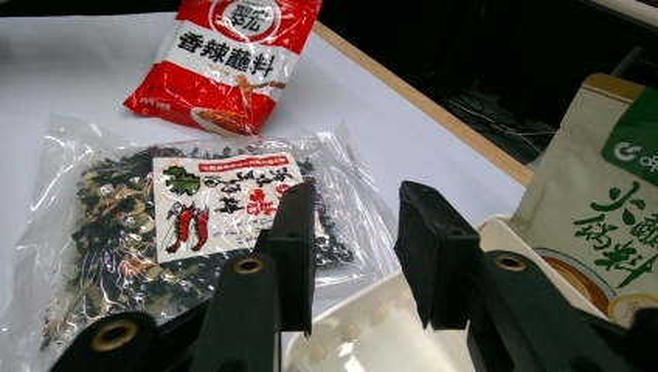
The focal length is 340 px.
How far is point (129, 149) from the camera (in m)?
0.300
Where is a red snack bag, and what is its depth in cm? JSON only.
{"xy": [211, 89], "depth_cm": 34.8}
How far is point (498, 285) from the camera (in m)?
0.061
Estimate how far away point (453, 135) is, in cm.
44.5
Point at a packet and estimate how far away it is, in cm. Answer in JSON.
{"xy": [585, 216], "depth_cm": 22.6}
